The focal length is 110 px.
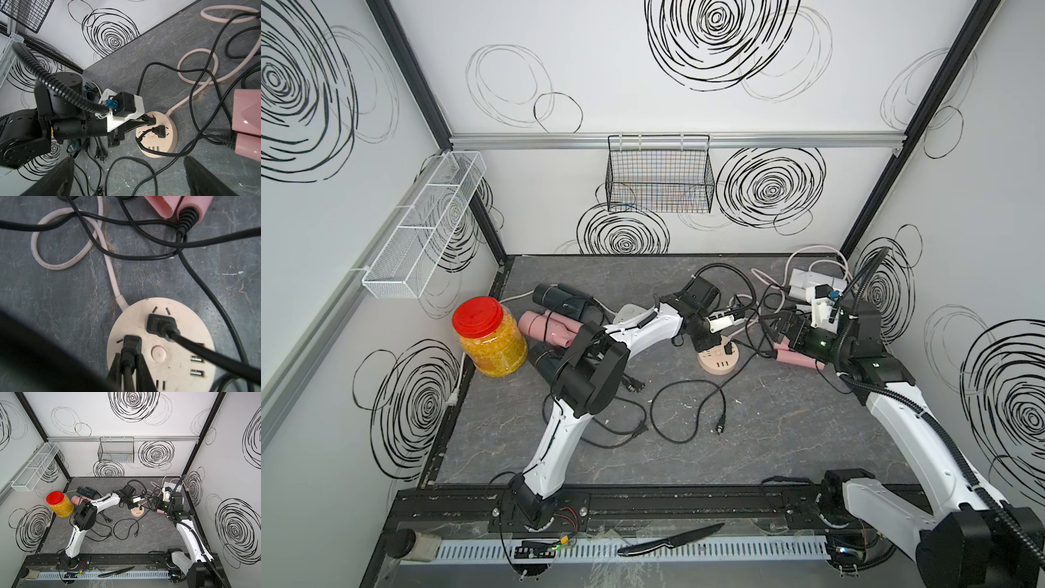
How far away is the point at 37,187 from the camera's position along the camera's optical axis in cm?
6.1

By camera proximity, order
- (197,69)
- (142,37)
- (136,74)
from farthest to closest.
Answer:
(142,37), (136,74), (197,69)

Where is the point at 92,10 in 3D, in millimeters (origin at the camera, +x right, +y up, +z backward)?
(-166, 354, -488)

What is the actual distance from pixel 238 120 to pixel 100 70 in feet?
2.051

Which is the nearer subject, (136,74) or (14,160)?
(14,160)

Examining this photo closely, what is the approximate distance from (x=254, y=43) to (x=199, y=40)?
113 mm

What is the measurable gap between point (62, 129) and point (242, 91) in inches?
12.37

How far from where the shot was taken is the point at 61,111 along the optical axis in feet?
0.611

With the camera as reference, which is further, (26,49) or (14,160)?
(14,160)

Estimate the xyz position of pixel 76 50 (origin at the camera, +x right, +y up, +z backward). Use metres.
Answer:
(-0.357, 0.290, -0.741)

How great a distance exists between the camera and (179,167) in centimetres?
25.7

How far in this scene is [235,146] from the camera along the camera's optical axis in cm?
18.8

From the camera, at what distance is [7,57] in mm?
594

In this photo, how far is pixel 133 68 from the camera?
0.472 meters

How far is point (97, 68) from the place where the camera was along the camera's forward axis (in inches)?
28.02

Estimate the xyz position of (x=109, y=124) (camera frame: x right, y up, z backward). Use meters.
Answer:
(-0.040, -0.048, -0.220)

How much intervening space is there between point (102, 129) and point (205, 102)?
9.43 inches

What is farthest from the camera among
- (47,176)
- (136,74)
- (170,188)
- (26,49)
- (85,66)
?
(85,66)

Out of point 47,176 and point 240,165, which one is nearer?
point 47,176

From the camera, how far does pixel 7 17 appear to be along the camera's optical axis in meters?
0.568

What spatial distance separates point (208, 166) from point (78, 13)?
26.92 inches

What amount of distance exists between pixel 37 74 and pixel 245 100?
0.912 feet

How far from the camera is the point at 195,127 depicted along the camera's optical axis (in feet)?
0.862
